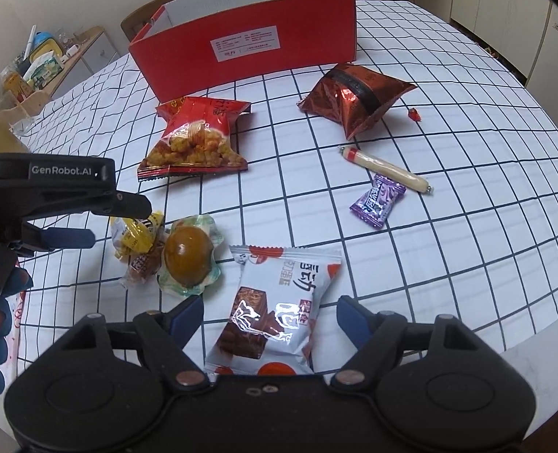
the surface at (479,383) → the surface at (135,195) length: 7.8 inches
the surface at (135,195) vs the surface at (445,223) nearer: the surface at (135,195)
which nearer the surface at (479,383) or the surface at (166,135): the surface at (479,383)
